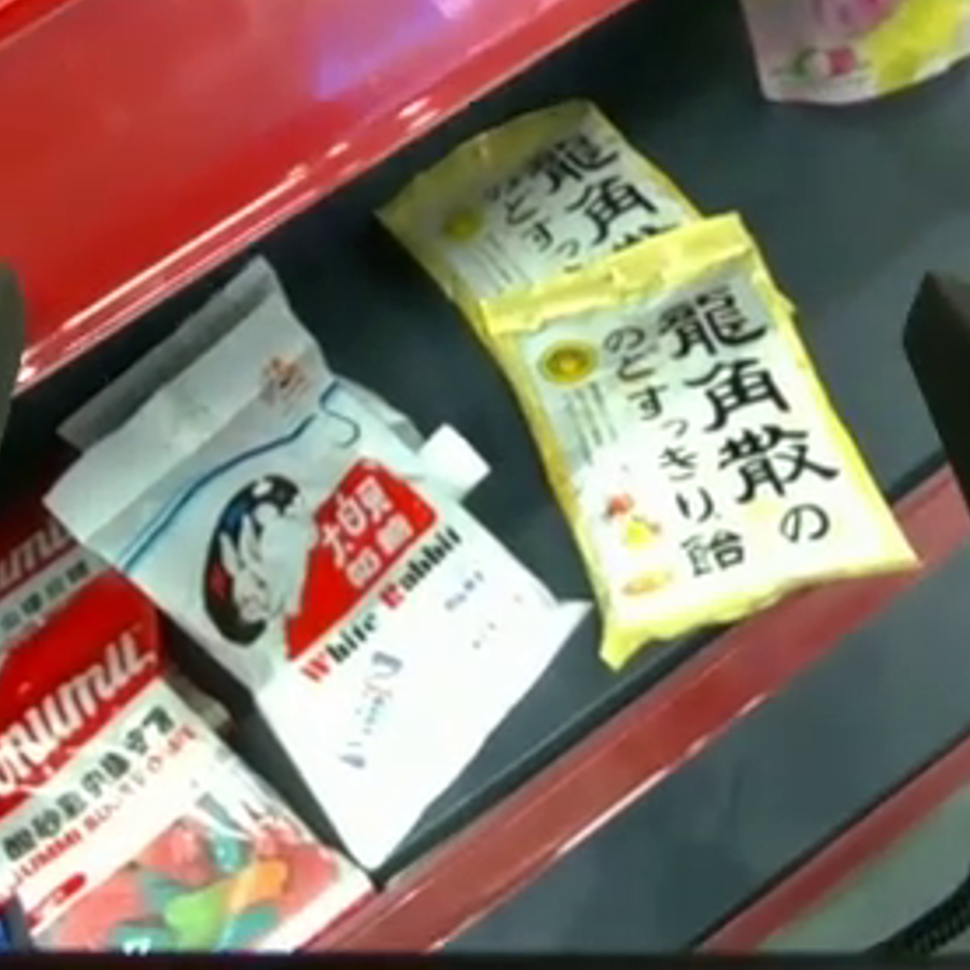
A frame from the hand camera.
Does the yellow packets surpass 9 inches in width?
Nope

Estimate, in the real 3D scene, the distance from the yellow packets to the red bag at pixel 57,779. No need to be exact.
12 inches

depth from camera for the white bag at pixel 320,586
No need to be exact.
20 inches

